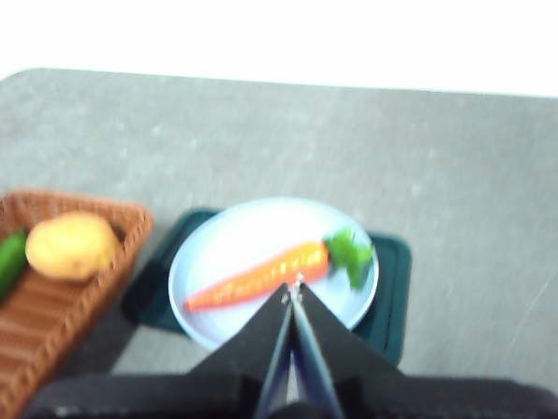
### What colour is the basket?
The basket is brown.

### Depth check: which is nearer the camera, pixel (423, 98) or pixel (156, 170)? Tell me briefly.
Going with pixel (156, 170).

### Which is nearest the camera out of pixel (281, 259) and pixel (293, 12)? Tell me briefly.
Pixel (281, 259) is closest.

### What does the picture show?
A gripper is held over a grey surface, facing a toy-like carrot on a round plate that sits on a dark tray, with a brown basket to the left.

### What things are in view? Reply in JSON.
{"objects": ["carrot", "plate", "dark tray", "brown basket", "yellow potato-like item", "green vegetable-like item", "grey surface", "gripper"]}

### So how far away from us is pixel (174, 293) in this picture? A rough figure will do. Tell me briefly.
Maybe 39cm.

### What depth would a depth sensor at the camera report for the plate @ (220, 252)? A rough figure will do. Tell me briefly.
I'd estimate 44cm.

